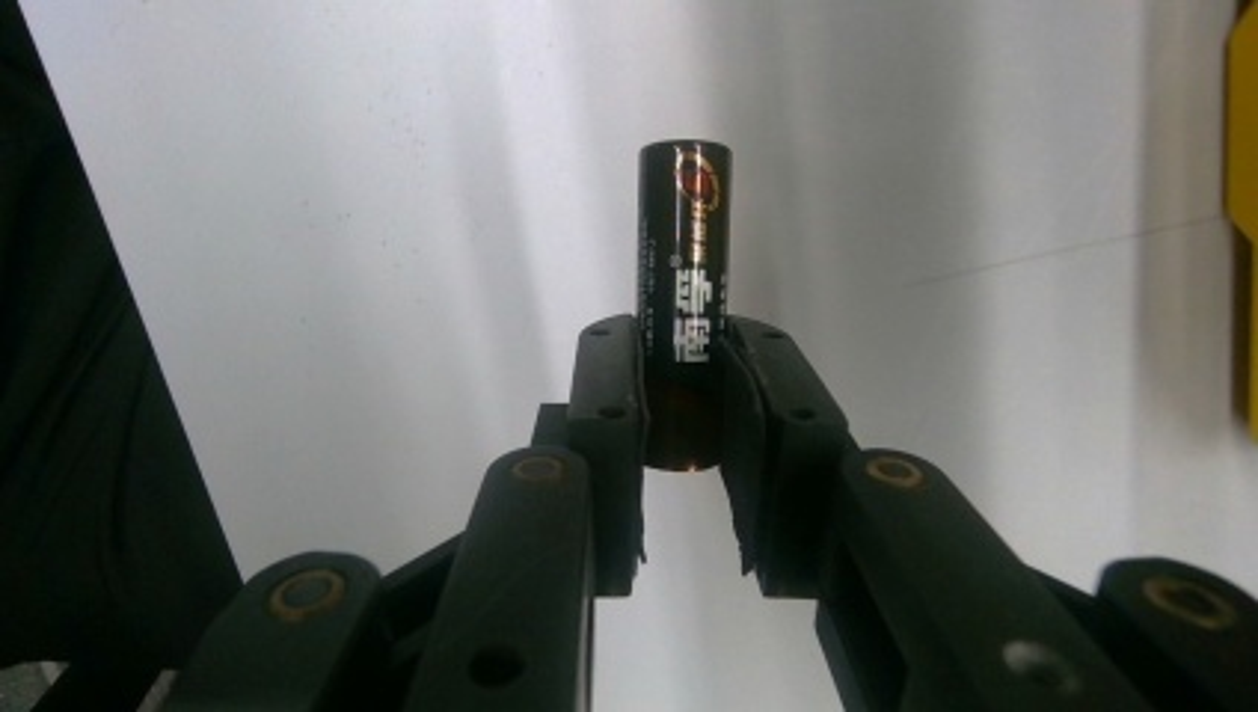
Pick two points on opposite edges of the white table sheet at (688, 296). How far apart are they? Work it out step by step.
Real size: about 31.3 cm
Endpoints: (140, 296), (1229, 296)
Size in the image = 1229 - 140 = 1089 px
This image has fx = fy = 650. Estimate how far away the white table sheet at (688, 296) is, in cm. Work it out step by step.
Depth = focal length * real size / size in the image = 650 * 31.3 / 1089 = 18.7 cm
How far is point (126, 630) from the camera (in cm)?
27.2
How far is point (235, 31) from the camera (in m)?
0.160
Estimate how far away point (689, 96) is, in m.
0.171
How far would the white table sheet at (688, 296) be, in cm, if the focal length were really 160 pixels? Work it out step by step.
Depth = focal length * real size / size in the image = 160 * 31.3 / 1089 = 4.6 cm
